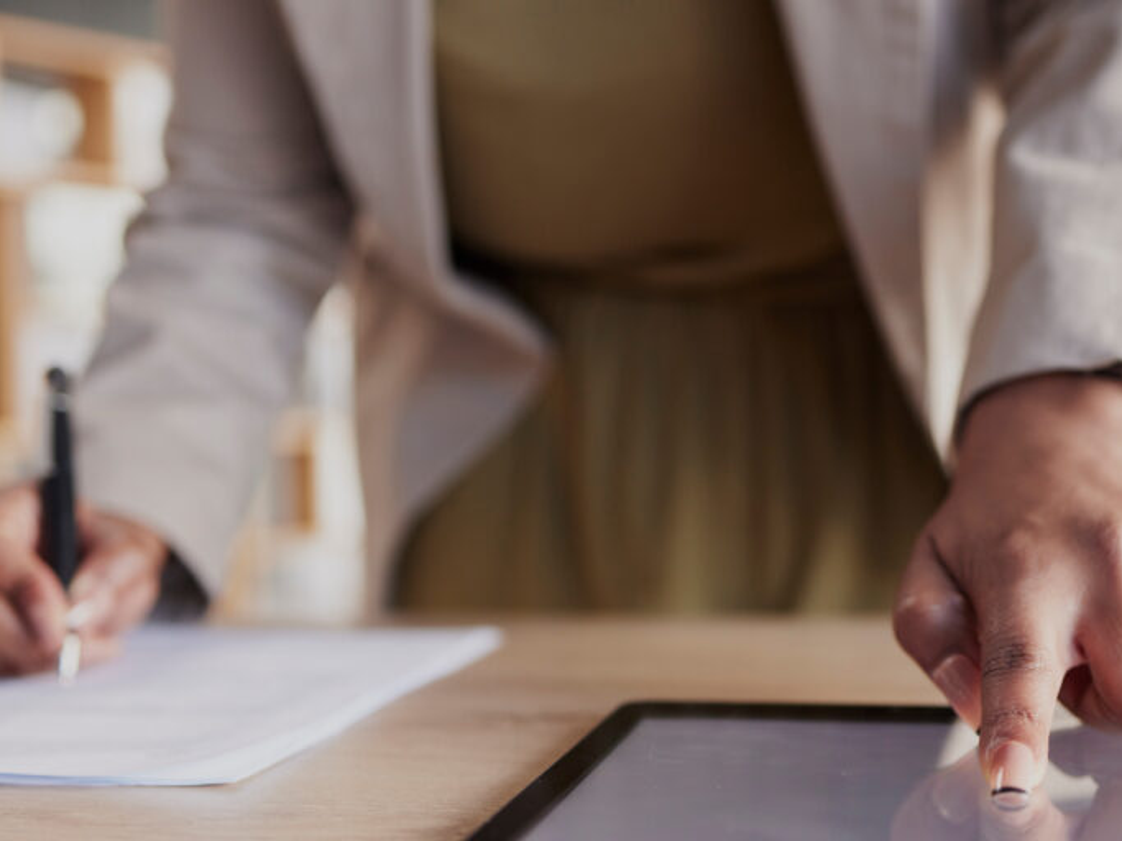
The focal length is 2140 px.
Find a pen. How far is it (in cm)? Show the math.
Position in the image: (63, 508)
Edges: (58, 367), (66, 680)
Apparent size = √((66 − 58)² + (680 − 367)²) = 313 px
Physical size ≈ 12.6 cm
Depth = focal length × physical size ÷ apparent size = 2140 × 12.6 ÷ 313 = 86.1 cm
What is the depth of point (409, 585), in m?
1.246
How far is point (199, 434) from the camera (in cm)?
97.4
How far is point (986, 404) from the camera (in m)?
0.751
